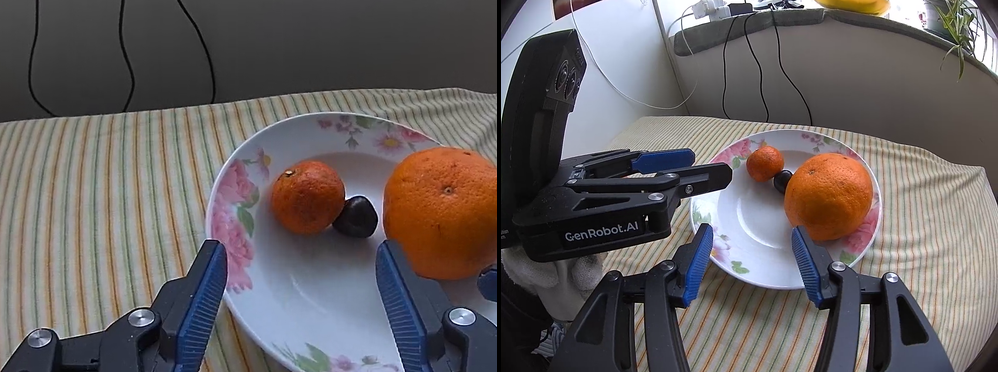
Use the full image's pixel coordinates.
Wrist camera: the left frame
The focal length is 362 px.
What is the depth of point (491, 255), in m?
0.16
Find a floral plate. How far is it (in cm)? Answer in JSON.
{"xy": [244, 217], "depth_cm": 17.8}
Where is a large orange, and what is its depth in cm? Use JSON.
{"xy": [448, 212], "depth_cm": 15.8}
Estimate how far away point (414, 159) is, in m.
0.19
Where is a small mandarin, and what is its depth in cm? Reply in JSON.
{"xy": [307, 196], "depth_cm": 17.5}
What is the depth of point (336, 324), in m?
0.16
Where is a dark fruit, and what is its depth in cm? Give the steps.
Position in the image: (356, 215)
Endpoints: (348, 236), (369, 200)
Apparent span = √((369 − 348)² + (236 − 200)²) = 42 px
Actual span ≈ 2.3 cm
Distance = focal length × actual span ÷ apparent span = 362 × 2.3 ÷ 42 = 19.8 cm
